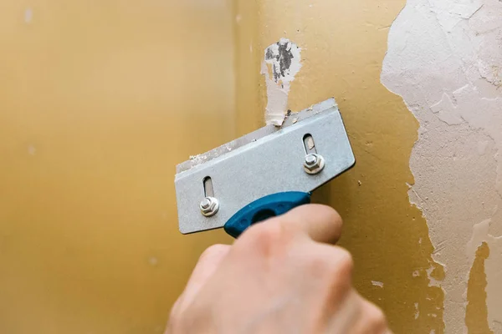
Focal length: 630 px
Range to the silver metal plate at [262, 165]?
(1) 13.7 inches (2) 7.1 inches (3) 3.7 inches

1

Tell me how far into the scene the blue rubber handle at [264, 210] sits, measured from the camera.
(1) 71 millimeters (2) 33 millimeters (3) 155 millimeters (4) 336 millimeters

4

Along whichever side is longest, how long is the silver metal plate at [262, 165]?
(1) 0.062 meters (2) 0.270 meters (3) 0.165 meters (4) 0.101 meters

4

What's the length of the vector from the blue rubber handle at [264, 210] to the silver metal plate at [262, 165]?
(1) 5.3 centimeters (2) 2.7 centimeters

2

